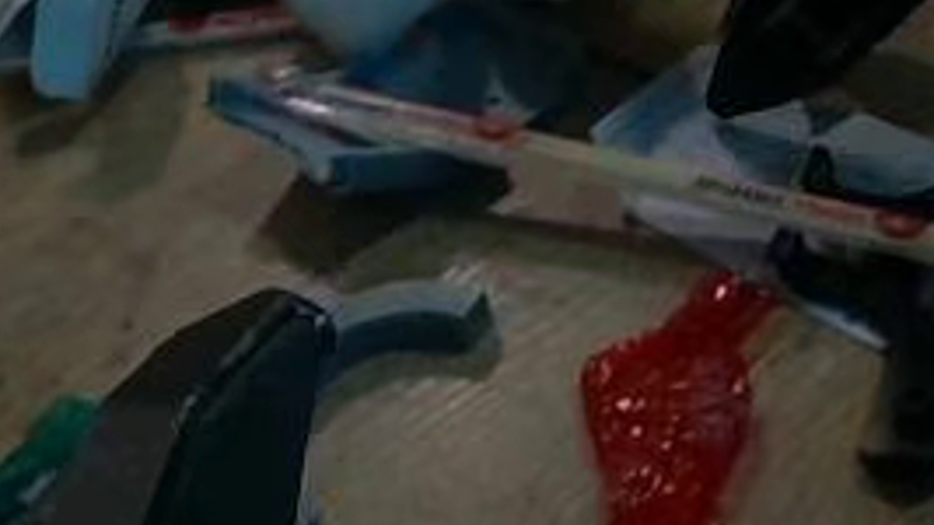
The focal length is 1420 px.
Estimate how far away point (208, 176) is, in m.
0.34
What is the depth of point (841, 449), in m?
0.26
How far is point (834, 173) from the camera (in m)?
0.31
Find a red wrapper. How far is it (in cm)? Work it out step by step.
Pixel: (680, 404)
Opposite edges: (581, 401), (749, 436)
Span in pixels = √((749 − 581)² + (436 − 401)²) = 172 px
Physical span ≈ 3.3 cm
Depth = focal length × physical span ÷ span in pixels = 1420 × 3.3 ÷ 172 = 27.2 cm
